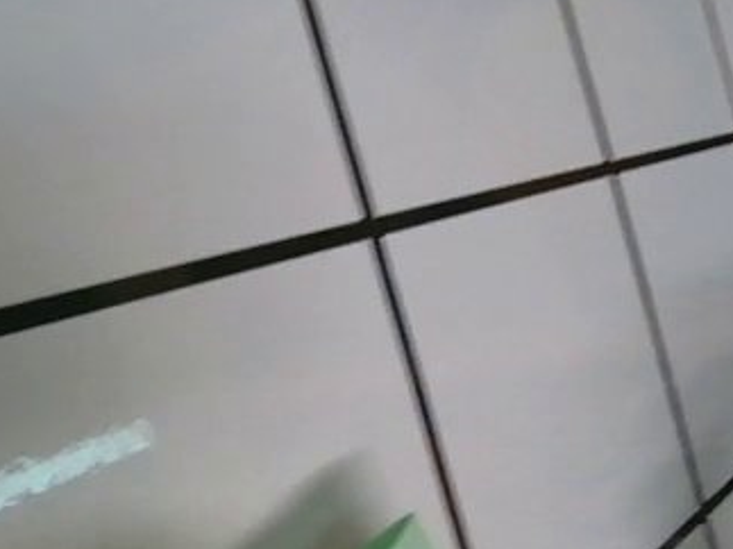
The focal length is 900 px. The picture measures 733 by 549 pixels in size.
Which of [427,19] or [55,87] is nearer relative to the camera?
[55,87]

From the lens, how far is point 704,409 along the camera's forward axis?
0.864 feet

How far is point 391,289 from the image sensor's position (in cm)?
17.9

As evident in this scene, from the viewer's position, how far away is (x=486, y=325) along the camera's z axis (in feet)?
0.651

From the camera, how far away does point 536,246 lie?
218 mm

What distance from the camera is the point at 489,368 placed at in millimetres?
196

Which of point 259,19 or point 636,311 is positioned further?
point 636,311

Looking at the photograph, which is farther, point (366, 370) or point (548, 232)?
point (548, 232)

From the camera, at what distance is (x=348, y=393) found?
166mm

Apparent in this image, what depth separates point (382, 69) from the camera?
19.1 cm

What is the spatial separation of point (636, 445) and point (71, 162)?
0.163m

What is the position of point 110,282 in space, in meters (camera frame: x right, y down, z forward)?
(-0.039, 0.001, 0.136)

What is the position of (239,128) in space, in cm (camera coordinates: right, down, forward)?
(-2.2, -2.6, 16.0)

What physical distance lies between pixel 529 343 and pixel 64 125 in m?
0.118

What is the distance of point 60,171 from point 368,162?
0.067 meters

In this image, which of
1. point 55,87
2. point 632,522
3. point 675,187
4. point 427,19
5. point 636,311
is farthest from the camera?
point 675,187

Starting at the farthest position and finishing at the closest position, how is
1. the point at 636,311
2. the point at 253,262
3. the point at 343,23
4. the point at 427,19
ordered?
the point at 636,311 > the point at 427,19 > the point at 343,23 > the point at 253,262

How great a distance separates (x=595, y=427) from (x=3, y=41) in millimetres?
160

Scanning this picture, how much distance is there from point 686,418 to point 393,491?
0.397 feet

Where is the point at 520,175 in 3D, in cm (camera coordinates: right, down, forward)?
(3.7, -2.4, 21.9)

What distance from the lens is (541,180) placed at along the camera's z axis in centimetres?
22.5

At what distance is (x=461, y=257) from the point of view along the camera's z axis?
0.197 metres

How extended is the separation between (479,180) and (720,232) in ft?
0.412
